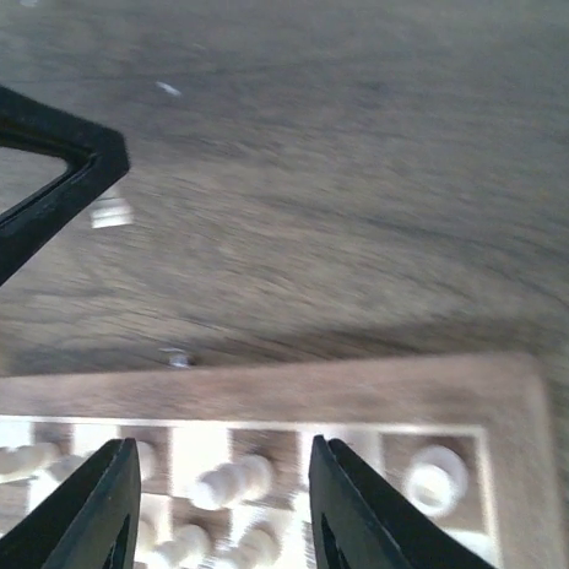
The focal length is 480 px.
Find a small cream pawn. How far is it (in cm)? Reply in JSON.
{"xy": [1, 465], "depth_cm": 22.1}
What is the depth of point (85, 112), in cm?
31.7
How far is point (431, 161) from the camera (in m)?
0.200
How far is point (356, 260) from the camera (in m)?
0.210
